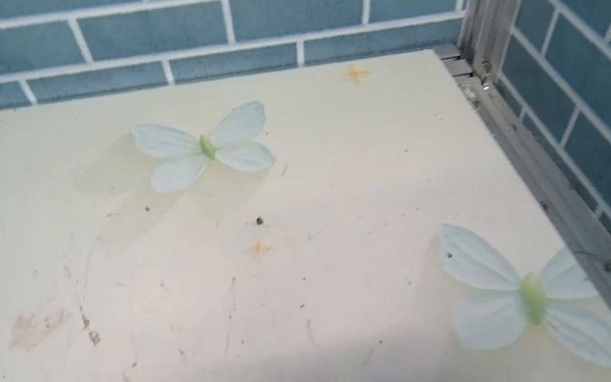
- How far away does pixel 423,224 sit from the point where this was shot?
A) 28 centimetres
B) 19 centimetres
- A) 28 centimetres
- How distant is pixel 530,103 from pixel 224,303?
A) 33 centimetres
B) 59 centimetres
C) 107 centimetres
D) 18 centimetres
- A) 33 centimetres
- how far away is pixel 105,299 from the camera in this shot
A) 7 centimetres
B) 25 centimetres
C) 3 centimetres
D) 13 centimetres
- B) 25 centimetres
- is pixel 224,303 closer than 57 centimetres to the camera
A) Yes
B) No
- A) Yes
